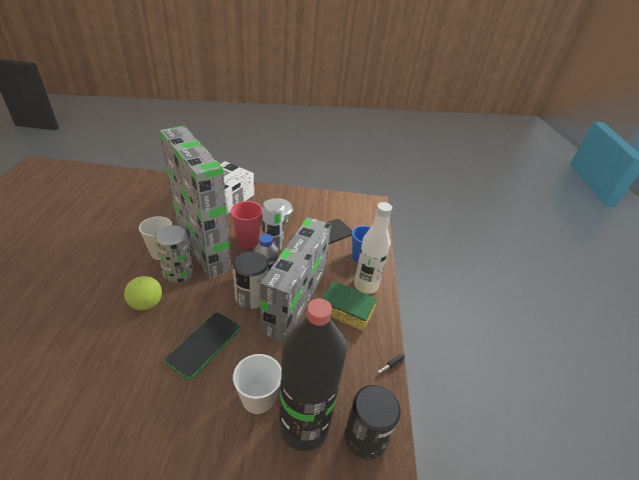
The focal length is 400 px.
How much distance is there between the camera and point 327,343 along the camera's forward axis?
0.502 m

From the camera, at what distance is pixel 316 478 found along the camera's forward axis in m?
0.626

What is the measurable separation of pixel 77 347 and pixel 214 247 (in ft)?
1.056

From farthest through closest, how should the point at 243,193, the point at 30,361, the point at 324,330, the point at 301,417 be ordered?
the point at 243,193, the point at 30,361, the point at 301,417, the point at 324,330

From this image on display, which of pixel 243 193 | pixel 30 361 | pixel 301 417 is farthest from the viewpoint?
pixel 243 193

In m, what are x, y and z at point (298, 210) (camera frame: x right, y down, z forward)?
(-0.063, -0.087, 1.166)

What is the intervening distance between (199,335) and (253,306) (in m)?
0.126

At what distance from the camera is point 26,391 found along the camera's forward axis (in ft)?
2.266

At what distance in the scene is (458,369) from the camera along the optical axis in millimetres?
1666

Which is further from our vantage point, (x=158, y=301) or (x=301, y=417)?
(x=158, y=301)

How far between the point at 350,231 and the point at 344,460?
23.32 inches

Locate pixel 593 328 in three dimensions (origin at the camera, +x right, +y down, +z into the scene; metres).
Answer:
(1.317, 0.425, 1.906)

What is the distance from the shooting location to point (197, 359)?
758 millimetres

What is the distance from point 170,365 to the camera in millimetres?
744

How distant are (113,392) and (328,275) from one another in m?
0.507

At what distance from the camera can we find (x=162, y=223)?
0.959m

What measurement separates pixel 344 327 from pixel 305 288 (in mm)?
126

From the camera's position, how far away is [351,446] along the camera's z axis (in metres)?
0.649

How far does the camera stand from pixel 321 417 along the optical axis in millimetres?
592

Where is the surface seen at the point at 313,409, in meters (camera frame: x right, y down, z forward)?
(-0.009, 0.241, 0.566)

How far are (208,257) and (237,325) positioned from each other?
0.170m

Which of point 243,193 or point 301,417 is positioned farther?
point 243,193

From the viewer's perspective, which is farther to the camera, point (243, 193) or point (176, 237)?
point (243, 193)
